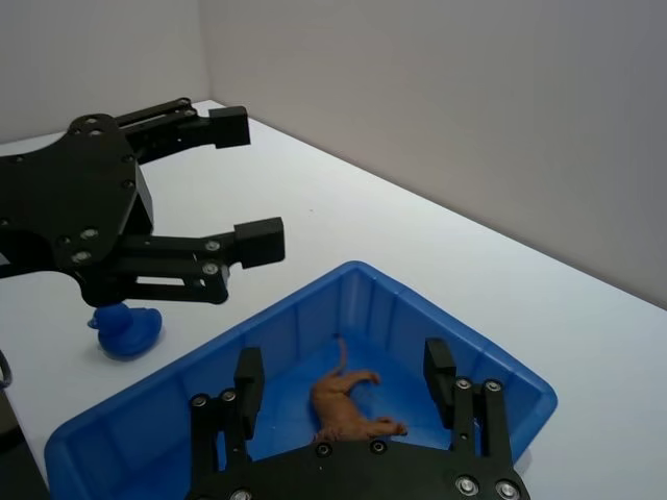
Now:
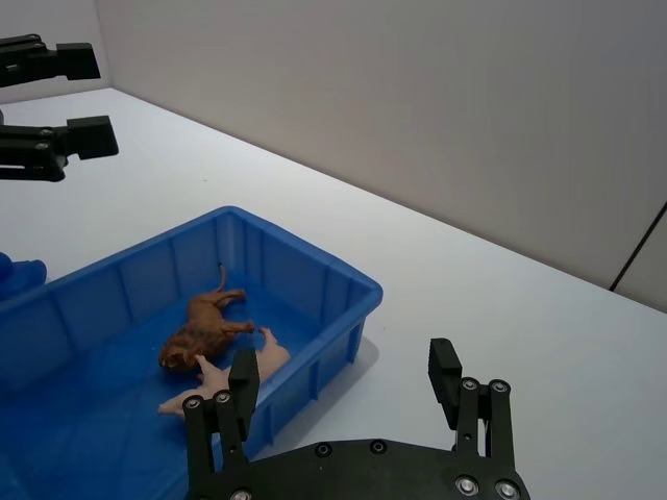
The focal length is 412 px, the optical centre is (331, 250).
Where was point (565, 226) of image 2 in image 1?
out of view
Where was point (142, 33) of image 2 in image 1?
[245, 46]
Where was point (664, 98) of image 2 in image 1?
out of view
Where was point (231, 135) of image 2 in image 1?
[332, 155]
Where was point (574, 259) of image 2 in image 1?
out of view
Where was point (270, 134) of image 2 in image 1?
[376, 157]
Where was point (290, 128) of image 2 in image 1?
[400, 152]
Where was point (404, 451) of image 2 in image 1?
on the gripper
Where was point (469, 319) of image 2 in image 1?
[639, 414]
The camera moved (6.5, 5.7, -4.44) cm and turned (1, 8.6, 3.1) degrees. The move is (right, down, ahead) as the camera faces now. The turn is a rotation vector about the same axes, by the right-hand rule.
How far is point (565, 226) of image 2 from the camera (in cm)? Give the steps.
Same point in image 1: out of view, so can't triangulate
Depth by eye ≈ 45.7 cm
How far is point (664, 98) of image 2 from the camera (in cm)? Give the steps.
Same point in image 1: out of view, so can't triangulate
Depth by eye ≈ 36.0 cm
